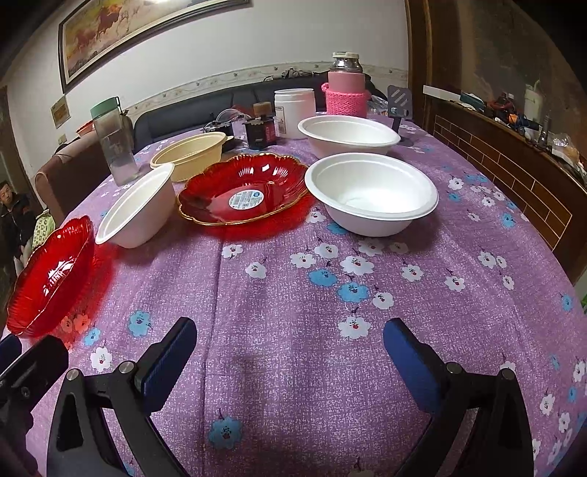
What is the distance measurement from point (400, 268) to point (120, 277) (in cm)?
28.6

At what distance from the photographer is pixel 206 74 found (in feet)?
3.959

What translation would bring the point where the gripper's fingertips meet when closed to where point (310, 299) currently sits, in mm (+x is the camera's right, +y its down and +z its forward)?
(15, -2, 38)

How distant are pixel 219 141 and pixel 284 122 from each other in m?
0.156

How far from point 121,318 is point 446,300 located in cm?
28.6

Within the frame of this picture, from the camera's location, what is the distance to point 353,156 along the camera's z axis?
9.67 inches

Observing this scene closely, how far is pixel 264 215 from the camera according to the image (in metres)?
0.206

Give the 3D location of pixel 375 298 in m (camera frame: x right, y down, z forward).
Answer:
(0.066, 0.035, 0.164)

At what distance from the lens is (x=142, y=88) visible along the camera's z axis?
116.4 cm

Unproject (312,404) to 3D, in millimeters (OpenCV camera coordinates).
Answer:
(14, 91, 113)

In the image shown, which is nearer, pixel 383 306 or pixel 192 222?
pixel 383 306

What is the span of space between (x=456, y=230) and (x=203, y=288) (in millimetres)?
273

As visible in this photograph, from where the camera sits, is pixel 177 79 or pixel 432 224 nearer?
pixel 432 224

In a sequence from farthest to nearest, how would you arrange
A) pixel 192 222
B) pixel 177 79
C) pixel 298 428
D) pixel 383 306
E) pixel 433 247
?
pixel 177 79 → pixel 192 222 → pixel 433 247 → pixel 383 306 → pixel 298 428

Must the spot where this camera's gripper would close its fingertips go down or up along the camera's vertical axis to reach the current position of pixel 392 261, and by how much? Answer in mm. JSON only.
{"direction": "up", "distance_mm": 29}

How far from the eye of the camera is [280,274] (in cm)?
18.7

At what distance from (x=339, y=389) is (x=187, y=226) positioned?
22.7 cm

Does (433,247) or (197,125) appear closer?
(433,247)

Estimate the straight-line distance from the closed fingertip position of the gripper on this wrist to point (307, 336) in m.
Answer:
0.029

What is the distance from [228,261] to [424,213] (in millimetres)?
178

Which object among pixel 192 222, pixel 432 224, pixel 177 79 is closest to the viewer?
pixel 432 224

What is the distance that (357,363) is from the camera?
5.10 inches

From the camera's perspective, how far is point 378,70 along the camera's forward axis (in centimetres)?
121.8

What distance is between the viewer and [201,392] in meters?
0.120

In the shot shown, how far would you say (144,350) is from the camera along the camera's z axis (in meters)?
0.140

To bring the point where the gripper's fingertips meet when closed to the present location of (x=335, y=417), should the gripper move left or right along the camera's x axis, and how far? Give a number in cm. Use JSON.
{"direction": "right", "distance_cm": 2.6}

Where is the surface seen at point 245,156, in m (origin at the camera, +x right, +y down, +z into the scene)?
(-0.065, -0.143, 0.307)
